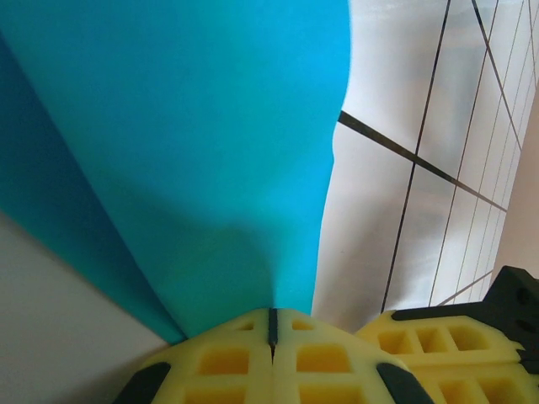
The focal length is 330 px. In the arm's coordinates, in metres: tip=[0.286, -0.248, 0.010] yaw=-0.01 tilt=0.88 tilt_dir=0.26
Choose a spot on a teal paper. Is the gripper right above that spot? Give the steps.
Teal paper: at (185, 125)
Going straight down, the gripper lands at: (268, 323)
Gap right in the picture ≈ -0.025 m
Gap up in the picture ≈ 0.056 m
Picture right, in the arm's axes = (cos(yaw), sin(yaw)) = (cos(-0.01), sin(-0.01)) = (1.000, -0.010)
Picture up, in the arm's axes = (-sin(yaw), cos(yaw)) = (0.010, 1.000)
Move = gap right · picture right + gap up · picture up = -0.025 · (1.000, -0.010) + 0.056 · (0.010, 1.000) = (-0.024, 0.056) m
Target = tip + move = (0.286, -0.248) + (-0.024, 0.056) = (0.262, -0.192) m
Length of the move = √((-0.024)² + 0.056²) = 0.061 m
Lined up (within 0.02 m)? 0.061 ≥ 0.02, so no
